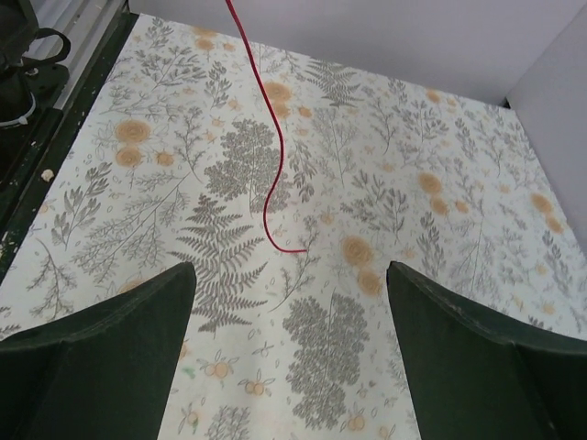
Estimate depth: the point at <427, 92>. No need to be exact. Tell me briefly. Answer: Estimated at 26 in.
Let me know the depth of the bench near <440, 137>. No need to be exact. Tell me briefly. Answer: Looks like 23 in.
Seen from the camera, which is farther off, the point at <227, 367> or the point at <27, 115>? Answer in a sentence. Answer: The point at <27, 115> lies farther out.
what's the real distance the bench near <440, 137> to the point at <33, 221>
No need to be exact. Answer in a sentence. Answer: The distance is about 22 in.
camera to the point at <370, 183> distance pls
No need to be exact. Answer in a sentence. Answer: I'd say 19 in.
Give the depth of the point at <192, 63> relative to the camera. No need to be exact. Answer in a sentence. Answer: I'd say 21 in.
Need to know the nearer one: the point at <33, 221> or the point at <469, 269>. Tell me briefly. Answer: The point at <33, 221>, I think.
